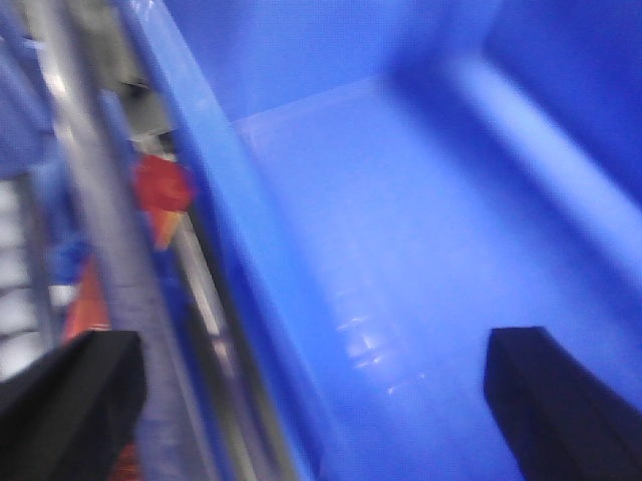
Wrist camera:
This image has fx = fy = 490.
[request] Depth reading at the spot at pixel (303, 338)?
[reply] 19.6 centimeters from the camera.
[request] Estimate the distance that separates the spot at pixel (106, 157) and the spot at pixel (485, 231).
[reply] I'd say 29.8 centimeters.
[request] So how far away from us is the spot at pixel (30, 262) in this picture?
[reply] 38.7 centimeters or so.
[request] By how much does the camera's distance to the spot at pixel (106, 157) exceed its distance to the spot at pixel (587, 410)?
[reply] 30.4 centimeters behind.
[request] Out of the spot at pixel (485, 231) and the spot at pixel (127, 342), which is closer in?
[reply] Looks like the spot at pixel (127, 342).
